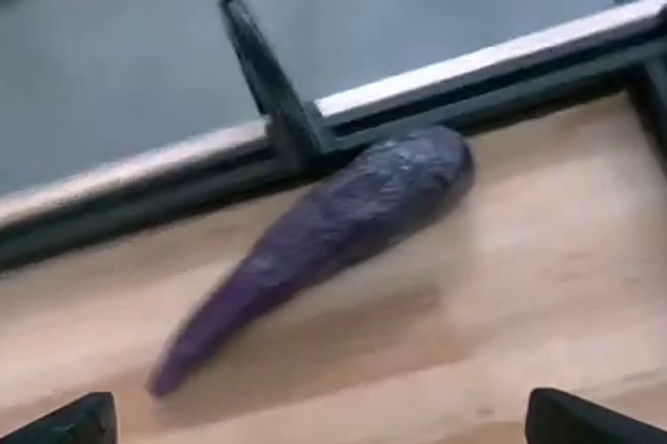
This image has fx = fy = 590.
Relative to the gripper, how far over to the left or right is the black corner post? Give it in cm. 1.7 centimetres left
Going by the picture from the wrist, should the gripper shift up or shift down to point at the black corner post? up
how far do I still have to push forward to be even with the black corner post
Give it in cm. approximately 17.9 centimetres
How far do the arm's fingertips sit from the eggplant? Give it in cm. approximately 13.5 centimetres
